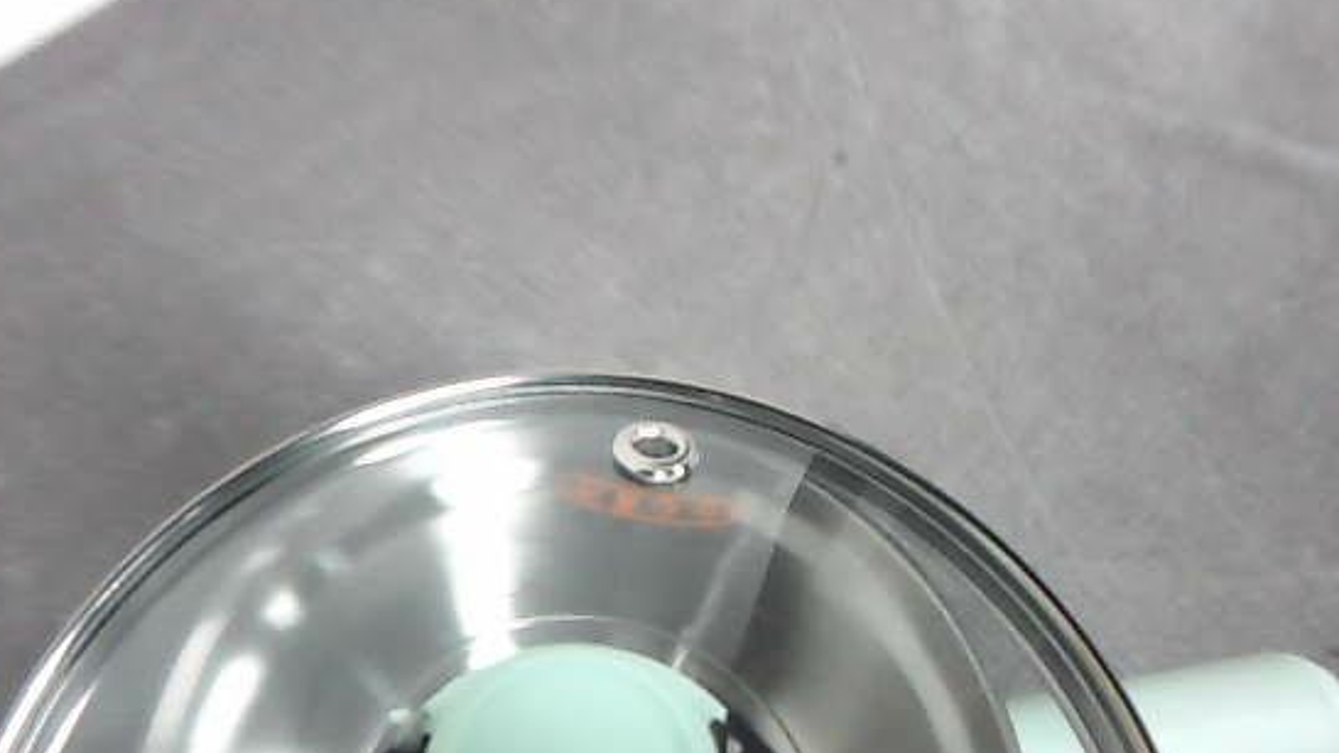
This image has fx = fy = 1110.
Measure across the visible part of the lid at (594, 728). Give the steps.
Actual span ≈ 15.6 cm
Edges: (3, 728), (1139, 728)
Span in pixels = 1139 − 3 = 1136 px
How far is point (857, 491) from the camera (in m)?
0.17
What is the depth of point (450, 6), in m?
0.49
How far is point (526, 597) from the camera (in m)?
0.17
